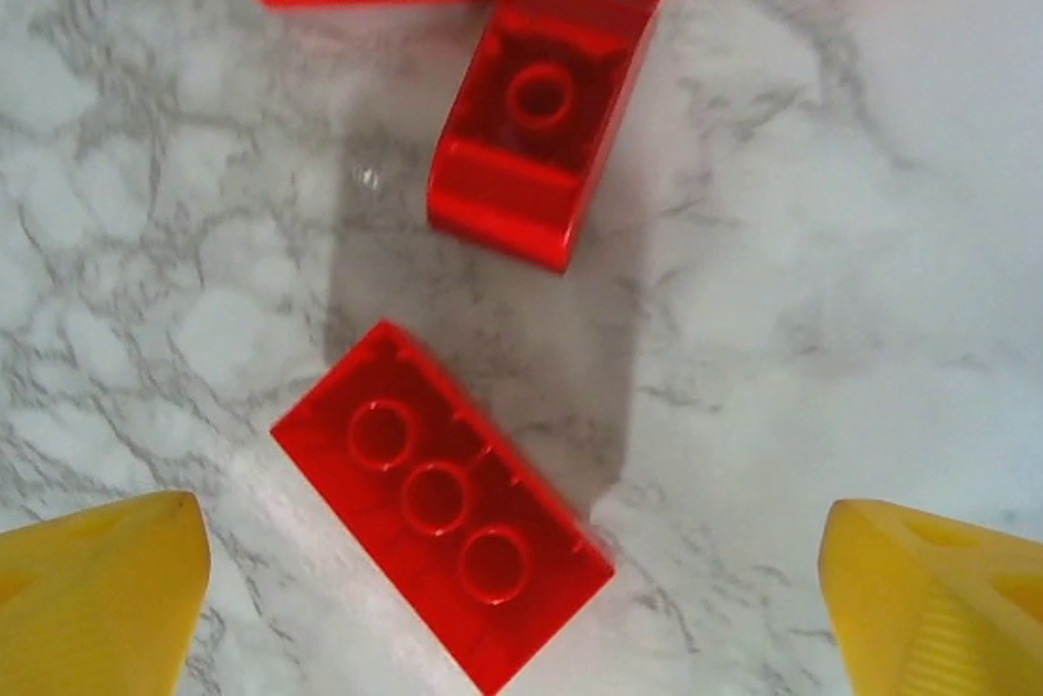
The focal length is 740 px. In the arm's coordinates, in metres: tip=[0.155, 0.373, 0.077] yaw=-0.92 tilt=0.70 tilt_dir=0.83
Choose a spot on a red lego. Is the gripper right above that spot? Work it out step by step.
Red lego: pixel (466, 530)
Spot straight below the gripper: (552, 507)
Offset right in the image ≈ -0.016 m
Offset up in the image ≈ -0.004 m
Image right, in the arm's axes = (cos(yaw), sin(yaw)) = (cos(-0.92), sin(-0.92)) = (0.606, -0.796)
Image up, in the arm's axes = (-sin(yaw), cos(yaw)) = (0.796, 0.606)
Move = offset right · image right + offset up · image up = -0.016 · (0.606, -0.796) + (-0.004) · (0.796, 0.606) = (-0.013, 0.010) m
Target = tip + move = (0.155, 0.373) + (-0.013, 0.010) = (0.142, 0.383) m
Length of the move = √((-0.013)² + 0.010²) = 0.016 m
Lined up (within 0.02 m)? 0.016 < 0.02, so yes
